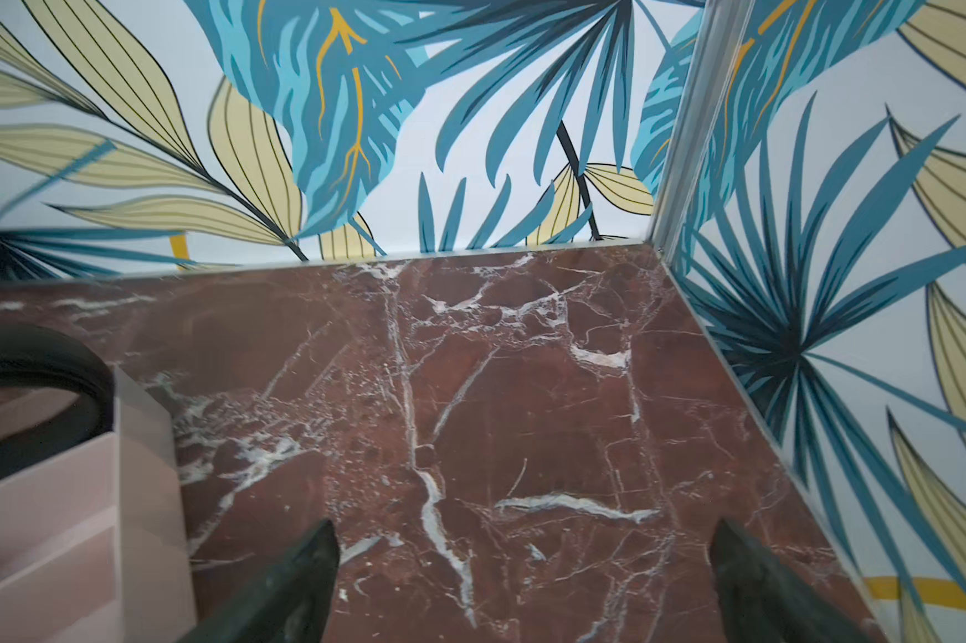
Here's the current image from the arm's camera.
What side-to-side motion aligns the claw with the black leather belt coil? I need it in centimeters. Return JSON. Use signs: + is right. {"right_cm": -31.1}
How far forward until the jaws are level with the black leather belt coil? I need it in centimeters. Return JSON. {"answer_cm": 15.3}
